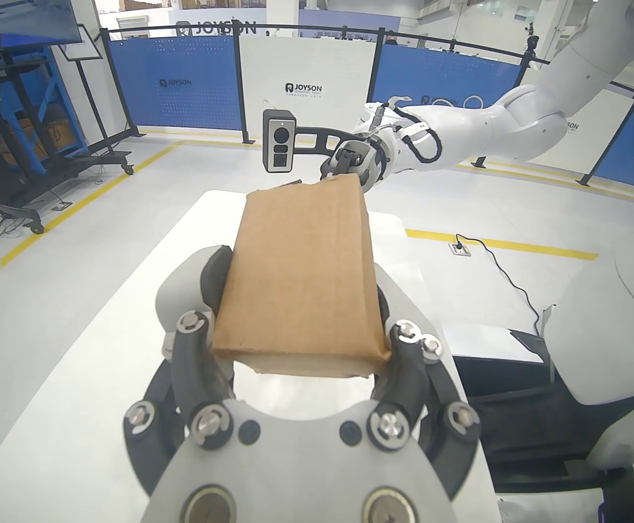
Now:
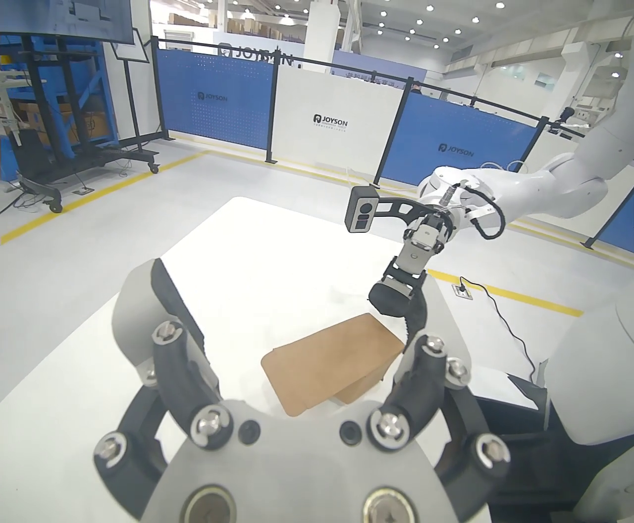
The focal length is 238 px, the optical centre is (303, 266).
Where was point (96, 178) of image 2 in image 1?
[72, 190]
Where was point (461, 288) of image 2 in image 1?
[458, 246]
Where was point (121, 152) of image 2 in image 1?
[91, 158]
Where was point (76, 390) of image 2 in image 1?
[66, 425]
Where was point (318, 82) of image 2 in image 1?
[285, 48]
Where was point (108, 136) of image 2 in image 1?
[76, 144]
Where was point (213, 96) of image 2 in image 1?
[176, 82]
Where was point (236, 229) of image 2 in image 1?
[211, 227]
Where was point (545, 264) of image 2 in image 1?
[542, 208]
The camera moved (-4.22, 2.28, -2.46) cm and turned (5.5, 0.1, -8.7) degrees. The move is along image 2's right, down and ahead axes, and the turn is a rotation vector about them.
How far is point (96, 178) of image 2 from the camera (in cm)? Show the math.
Same point in image 1: (72, 190)
Lens distortion: too large to triangulate
Estimated depth ~ 201.1 cm
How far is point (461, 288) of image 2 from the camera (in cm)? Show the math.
Same point in image 1: (458, 246)
Lens distortion: small
Corrected for the turn = (458, 246) rotated by (-5.5, -0.1, 8.7) degrees = (457, 292)
Disparity in x = 457 - 461 = -4 px, too small to triangulate
Estimated depth ~ 165.6 cm
